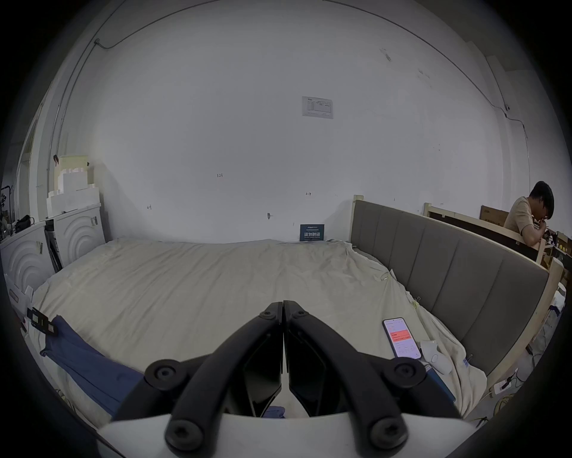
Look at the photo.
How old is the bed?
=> Can't tell from the photo.
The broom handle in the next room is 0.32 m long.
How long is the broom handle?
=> 0.32 m.
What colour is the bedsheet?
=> The bedsheet is a pale beige.
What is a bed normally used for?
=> Sleeping or resting.
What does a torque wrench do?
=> It tightens a bolt or nut to a set torque.
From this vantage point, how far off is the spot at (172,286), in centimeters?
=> Roughly 56.3 cm.
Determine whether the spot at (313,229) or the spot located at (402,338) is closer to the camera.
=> The spot located at (402,338).
